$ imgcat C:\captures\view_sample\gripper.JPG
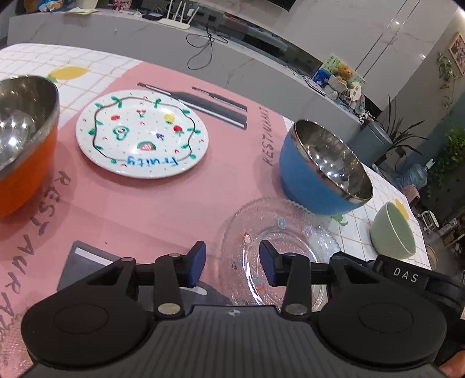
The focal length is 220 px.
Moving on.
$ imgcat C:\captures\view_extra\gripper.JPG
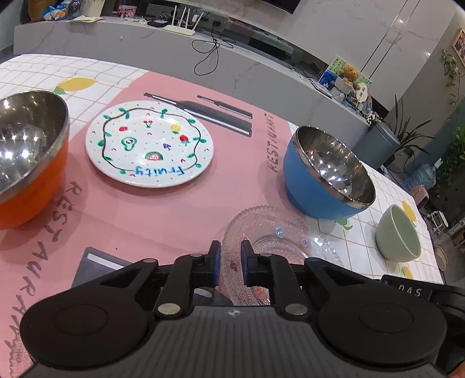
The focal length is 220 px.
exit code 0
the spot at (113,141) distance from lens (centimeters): 19.9
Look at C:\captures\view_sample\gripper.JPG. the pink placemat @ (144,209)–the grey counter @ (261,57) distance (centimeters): 132.4
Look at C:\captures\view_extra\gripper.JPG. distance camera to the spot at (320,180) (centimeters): 18.8
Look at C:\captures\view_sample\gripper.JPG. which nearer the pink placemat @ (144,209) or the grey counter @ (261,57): pink placemat
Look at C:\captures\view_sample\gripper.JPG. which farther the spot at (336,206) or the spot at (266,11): spot at (266,11)
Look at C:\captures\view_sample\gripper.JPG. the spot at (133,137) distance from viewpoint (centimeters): 19.3
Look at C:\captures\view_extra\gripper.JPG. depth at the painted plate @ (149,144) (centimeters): 21.5
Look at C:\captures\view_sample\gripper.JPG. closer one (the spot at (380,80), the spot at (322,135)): spot at (322,135)
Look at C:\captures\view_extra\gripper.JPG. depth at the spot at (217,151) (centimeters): 25.6
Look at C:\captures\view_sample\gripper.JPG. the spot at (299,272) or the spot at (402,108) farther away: spot at (402,108)
